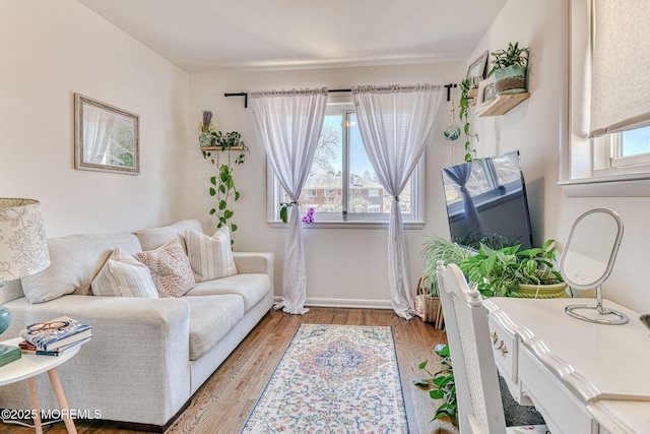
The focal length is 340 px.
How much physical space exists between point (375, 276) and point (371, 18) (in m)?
2.41

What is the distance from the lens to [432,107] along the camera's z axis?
11.1 ft

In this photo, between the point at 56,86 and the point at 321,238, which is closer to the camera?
the point at 56,86

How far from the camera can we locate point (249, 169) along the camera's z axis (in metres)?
3.75

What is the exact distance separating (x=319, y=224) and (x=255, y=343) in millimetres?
1387

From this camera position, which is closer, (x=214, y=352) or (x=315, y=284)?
(x=214, y=352)

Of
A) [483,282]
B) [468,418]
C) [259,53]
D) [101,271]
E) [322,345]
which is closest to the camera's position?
[468,418]

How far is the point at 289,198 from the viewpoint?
3.75m

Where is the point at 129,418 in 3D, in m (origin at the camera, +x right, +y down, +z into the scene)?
(-1.00, 1.03, 1.73)

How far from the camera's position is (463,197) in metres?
2.49

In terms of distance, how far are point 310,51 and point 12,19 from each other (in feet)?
7.05

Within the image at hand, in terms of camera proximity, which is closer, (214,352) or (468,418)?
(468,418)

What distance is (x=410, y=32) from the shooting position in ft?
9.36

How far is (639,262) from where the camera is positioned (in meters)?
1.21

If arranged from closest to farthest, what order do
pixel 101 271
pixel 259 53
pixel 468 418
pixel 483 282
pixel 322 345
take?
pixel 468 418 < pixel 483 282 < pixel 101 271 < pixel 322 345 < pixel 259 53

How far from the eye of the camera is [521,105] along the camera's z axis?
216 centimetres

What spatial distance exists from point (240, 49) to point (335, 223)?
1935 millimetres

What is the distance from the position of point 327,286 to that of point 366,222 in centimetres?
82

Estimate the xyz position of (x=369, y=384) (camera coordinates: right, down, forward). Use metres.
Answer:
(0.28, 1.07, 2.16)

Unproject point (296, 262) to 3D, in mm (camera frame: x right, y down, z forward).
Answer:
(-307, 484, 3564)

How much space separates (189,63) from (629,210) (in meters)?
3.76

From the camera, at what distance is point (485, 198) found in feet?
7.07

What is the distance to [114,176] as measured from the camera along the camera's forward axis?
8.98 feet
